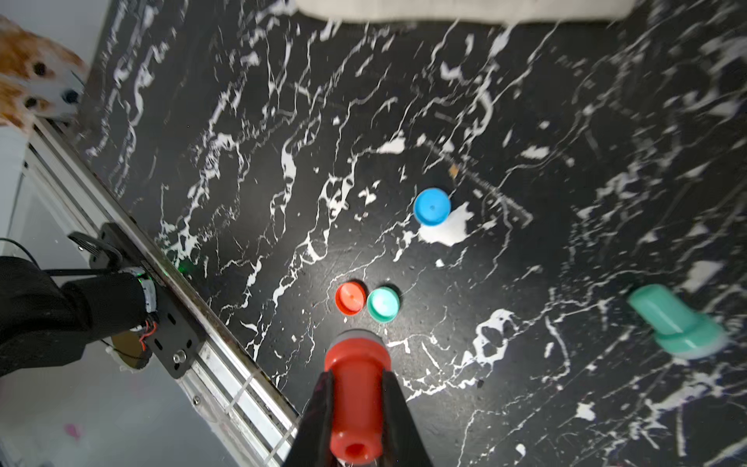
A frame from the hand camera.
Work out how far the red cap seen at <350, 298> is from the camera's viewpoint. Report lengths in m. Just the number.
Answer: 0.226
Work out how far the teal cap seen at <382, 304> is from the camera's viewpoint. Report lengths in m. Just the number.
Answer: 0.215
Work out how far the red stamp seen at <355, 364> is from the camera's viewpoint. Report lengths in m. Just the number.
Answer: 0.087
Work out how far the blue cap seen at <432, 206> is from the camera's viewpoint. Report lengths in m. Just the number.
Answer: 0.198
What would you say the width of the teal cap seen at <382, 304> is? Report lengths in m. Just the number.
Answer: 0.028
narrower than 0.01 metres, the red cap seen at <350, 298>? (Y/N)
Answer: N.
